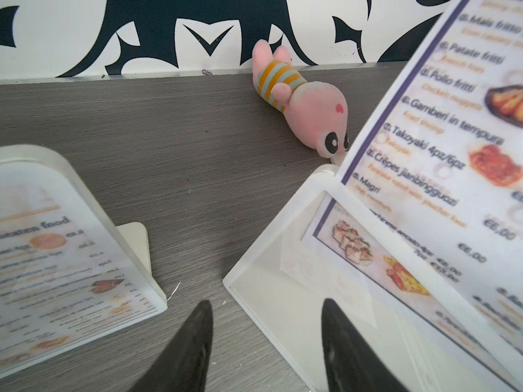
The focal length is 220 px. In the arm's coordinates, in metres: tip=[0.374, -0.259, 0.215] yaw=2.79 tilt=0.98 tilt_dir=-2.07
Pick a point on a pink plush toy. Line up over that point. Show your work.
Pink plush toy: pixel (310, 104)
Going straight down, the gripper lands at: (228, 313)
Gap right in the image ≈ 0.095 m
Gap up in the image ≈ 0.257 m
Image right, in the arm's axes = (cos(yaw), sin(yaw)) = (cos(2.79), sin(2.79)) = (-0.939, 0.344)
Image up, in the arm's axes = (-sin(yaw), cos(yaw)) = (-0.344, -0.939)
Move = gap right * image right + gap up * image up = 0.095 * (-0.939, 0.344) + 0.257 * (-0.344, -0.939) = (-0.178, -0.209) m
New position = tip + move = (0.374, -0.259) + (-0.178, -0.209) = (0.196, -0.468) m
Distance to move = sqrt((-0.178)^2 + (-0.209)^2) = 0.275 m
Already lined up (within 0.02 m)? 0.275 >= 0.02, so no
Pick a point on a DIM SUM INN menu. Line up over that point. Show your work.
DIM SUM INN menu: pixel (456, 166)
Going straight down, the gripper lands at: (228, 313)
Gap right in the image ≈ 0.077 m
Gap up in the image ≈ 0.053 m
Image right, in the arm's axes = (cos(yaw), sin(yaw)) = (cos(2.79), sin(2.79)) = (-0.939, 0.344)
Image up, in the arm's axes = (-sin(yaw), cos(yaw)) = (-0.344, -0.939)
Move = gap right * image right + gap up * image up = 0.077 * (-0.939, 0.344) + 0.053 * (-0.344, -0.939) = (-0.091, -0.023) m
New position = tip + move = (0.374, -0.259) + (-0.091, -0.023) = (0.283, -0.282) m
Distance to move = sqrt((-0.091)^2 + (-0.023)^2) = 0.094 m
Already lined up (within 0.02 m)? 0.094 >= 0.02, so no
